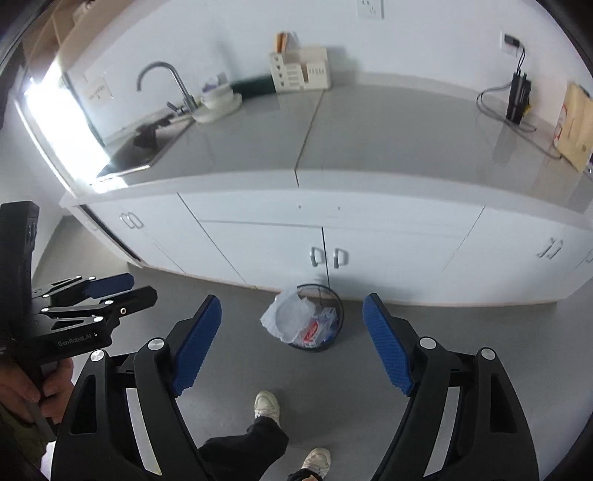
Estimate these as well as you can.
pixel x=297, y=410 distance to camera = 800 millimeters
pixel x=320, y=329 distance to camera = 814 millimeters
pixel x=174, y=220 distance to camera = 737 millimeters
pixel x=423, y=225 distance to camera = 503 millimeters
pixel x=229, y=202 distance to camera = 595 millimeters
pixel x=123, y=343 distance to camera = 1085 millimeters
